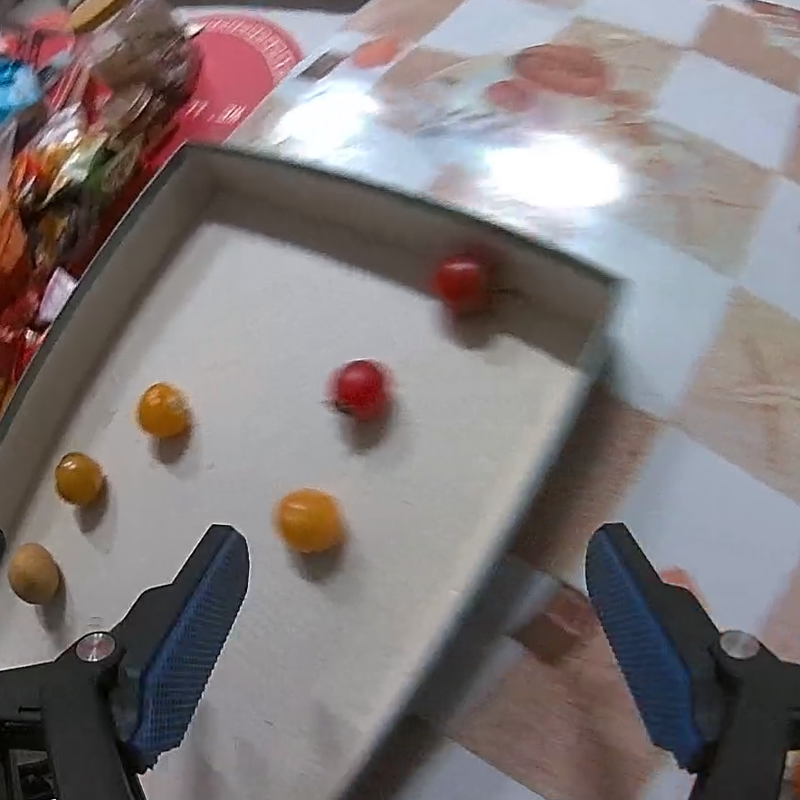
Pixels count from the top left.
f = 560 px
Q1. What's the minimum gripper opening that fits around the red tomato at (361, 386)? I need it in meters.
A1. 0.020 meters.

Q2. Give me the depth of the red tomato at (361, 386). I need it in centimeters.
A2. 18.5 centimeters.

